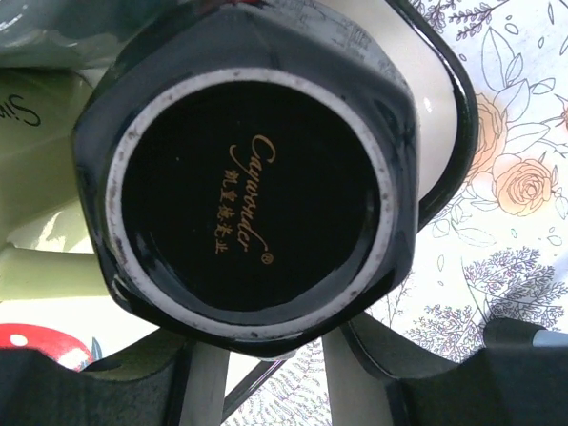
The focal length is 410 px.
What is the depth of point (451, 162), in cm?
16.7
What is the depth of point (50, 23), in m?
0.087
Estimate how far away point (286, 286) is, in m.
0.074
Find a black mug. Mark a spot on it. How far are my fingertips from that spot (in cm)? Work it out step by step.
Where the fingertips would meet: pixel (277, 285), depth ≈ 14.9 cm
Black mug: pixel (247, 138), depth ≈ 6.6 cm
Forward = object depth - fingertip depth = 6.6 - 14.9 = -8.3 cm
Right of the fingertips ≈ -0.4 cm
Down from the fingertips ≈ -3.4 cm
Total distance = √(forward² + right² + down²) = √((-8.3)² + (-0.4)² + (-3.4)²) = 9.0 cm
